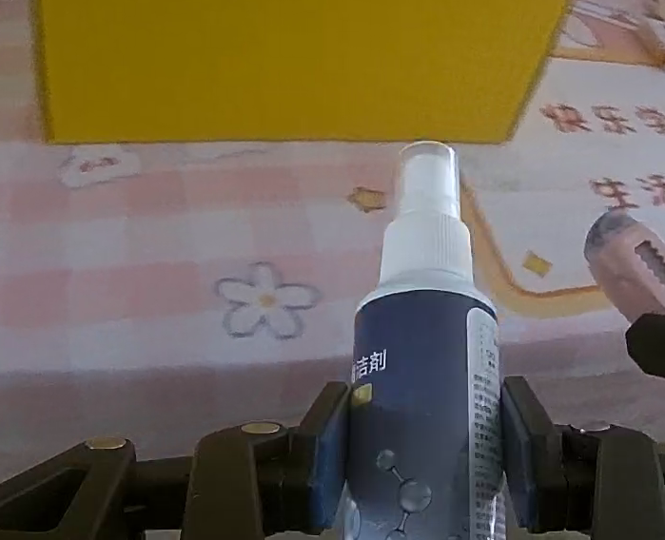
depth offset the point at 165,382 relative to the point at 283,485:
0.156 m
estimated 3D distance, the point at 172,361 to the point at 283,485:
0.164 m
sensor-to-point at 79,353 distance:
0.249 m
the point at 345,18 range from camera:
0.287 m
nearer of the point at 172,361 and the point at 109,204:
The point at 172,361
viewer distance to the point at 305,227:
0.308 m
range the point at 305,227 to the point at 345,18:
0.091 m
